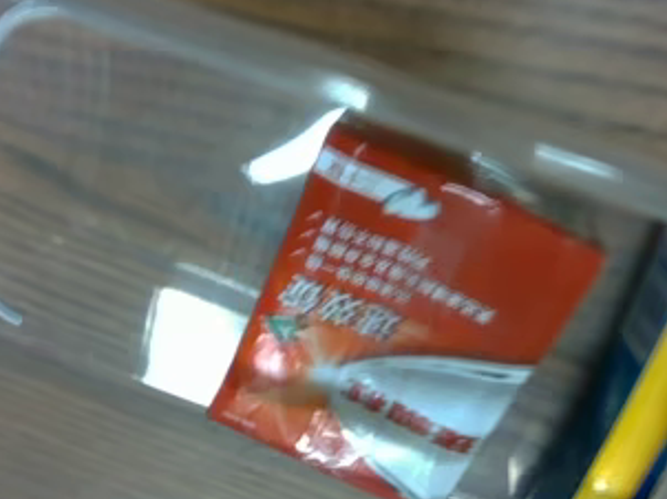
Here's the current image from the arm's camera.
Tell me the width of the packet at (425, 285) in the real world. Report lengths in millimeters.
~68 millimeters
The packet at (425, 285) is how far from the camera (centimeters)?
~17.4 centimeters
